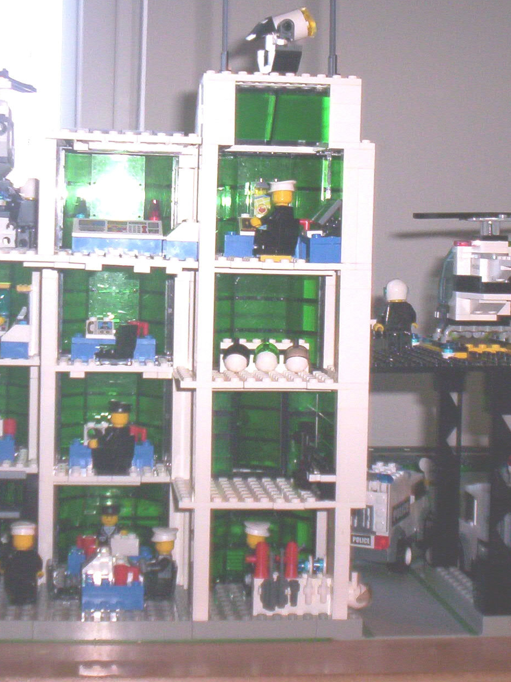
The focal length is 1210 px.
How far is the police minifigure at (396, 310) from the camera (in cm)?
69.9
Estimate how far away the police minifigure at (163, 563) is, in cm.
64.2
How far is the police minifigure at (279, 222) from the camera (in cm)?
63.4
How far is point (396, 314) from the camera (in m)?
0.691
